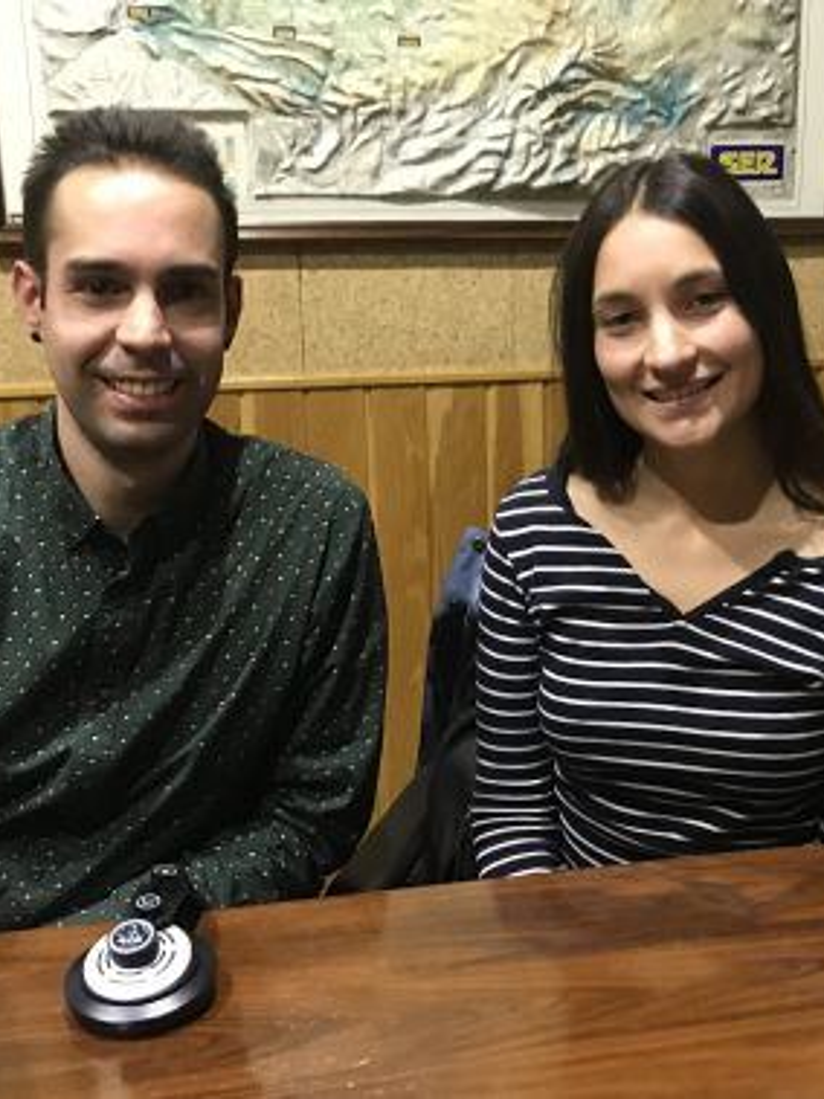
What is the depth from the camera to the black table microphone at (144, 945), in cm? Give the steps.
Opposite edges: (154, 868), (154, 1035)
Physical size across the line of sight ≈ 13.1 cm
Apparent size = 1035 - 868 = 167 px
Focal length ≈ 1410 px
Depth = focal length · physical size / apparent size = 1410 · 13.1 / 167 = 110.6 cm
